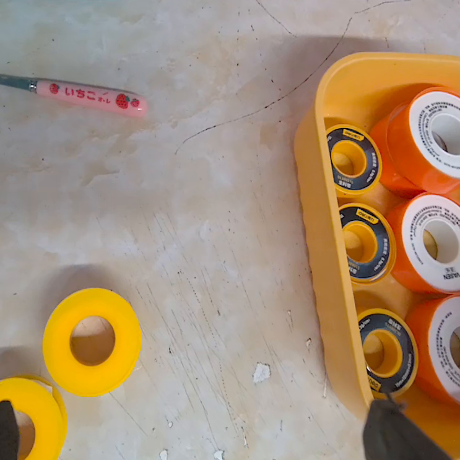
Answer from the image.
Direction check: does moving the plain yellow spool @ 83,379 to the orange-rimmed sealing tape spool @ 433,138 mean going left or right in the image?
A. left B. right
B

From what you can see, is the plain yellow spool @ 83,379 too wide to fit between fingers opened to 4 centimeters?
A. Yes B. No
A

To bring the plain yellow spool @ 83,379 over to the orange-rimmed sealing tape spool @ 433,138, does the robot need to move it down or up in the image?
A. down B. up
B

